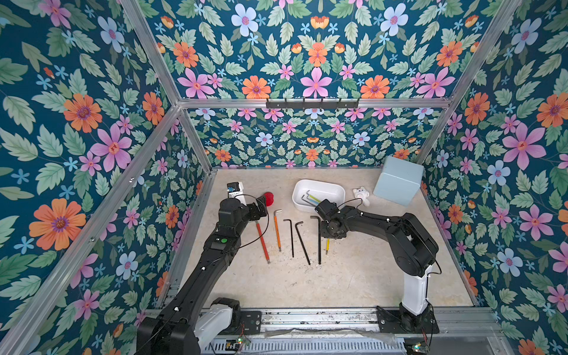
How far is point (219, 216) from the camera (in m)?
0.591
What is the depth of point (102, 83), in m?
0.620
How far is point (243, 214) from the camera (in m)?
0.693
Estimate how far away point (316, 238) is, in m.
0.956
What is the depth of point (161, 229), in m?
0.886
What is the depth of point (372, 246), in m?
0.933
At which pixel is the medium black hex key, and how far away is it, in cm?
(301, 240), 95.1 cm
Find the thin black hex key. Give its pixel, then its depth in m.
(284, 219), 1.016 m
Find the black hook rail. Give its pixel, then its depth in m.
(303, 105), 0.945 m
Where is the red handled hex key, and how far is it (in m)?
(268, 261), 0.893 m
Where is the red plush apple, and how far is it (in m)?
(268, 195), 1.092 m
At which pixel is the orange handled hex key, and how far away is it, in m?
(278, 210), 1.046 m
